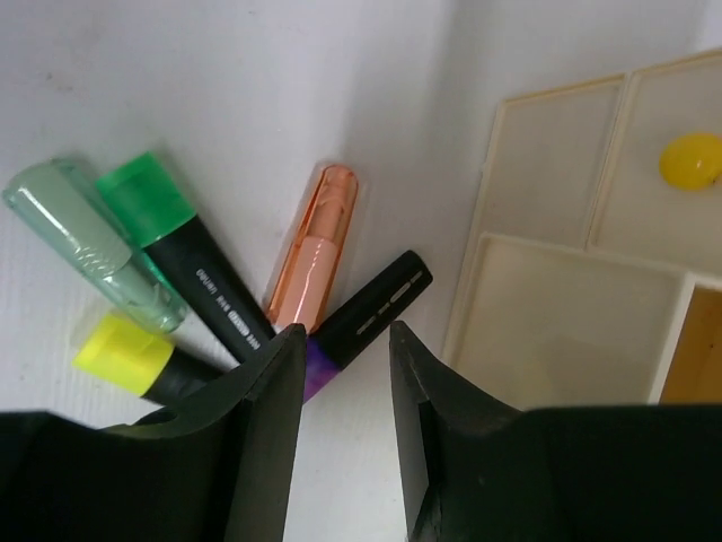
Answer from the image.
Pixel (129, 348) is at a depth of 190 mm.
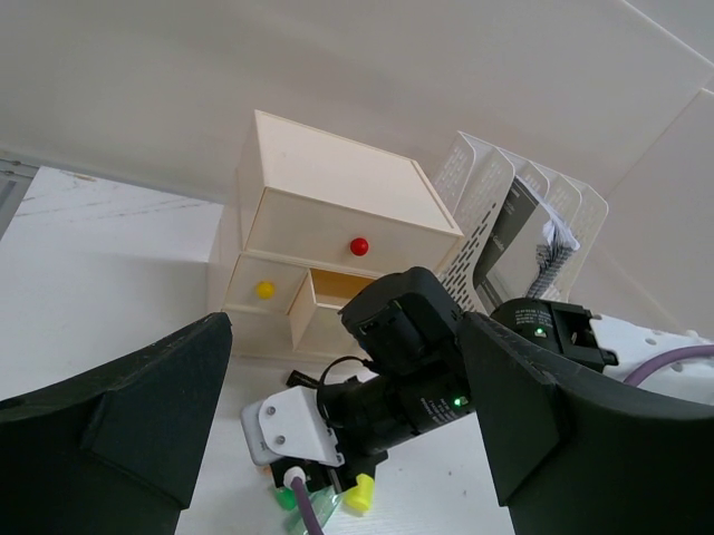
Pixel (434, 148) is at a depth of 811 mm.
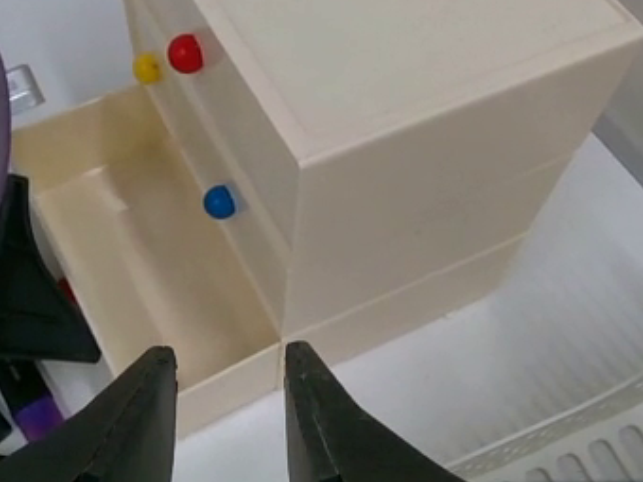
Pixel (229, 426) is at a depth of 468 mm.
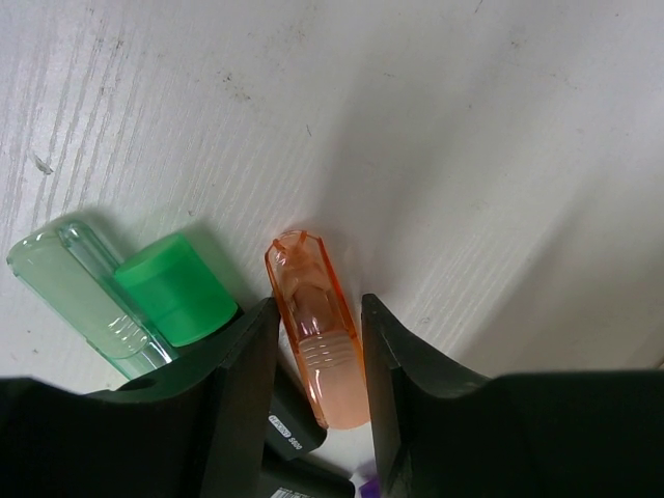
Pixel (382, 52) is at a depth of 119 mm.
